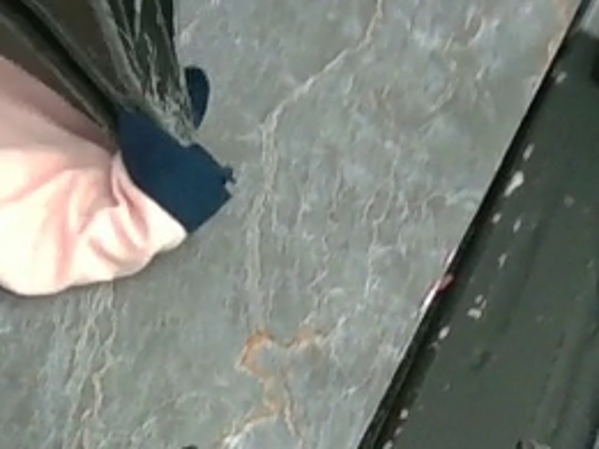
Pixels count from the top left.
The range from the camera to the point at (252, 323) is 259 millimetres.
Looking through the camera, the point at (155, 14) is about 245 millimetres away.
A straight line from the point at (252, 323) to the point at (164, 201) would be 44 millimetres long.
Relative to the camera, the point at (203, 392) sits at a depth of 243 millimetres.
Measured from the camera, the point at (279, 325) is 262 millimetres away.
Along the camera's viewing axis, the point at (164, 199) is 241 millimetres out.
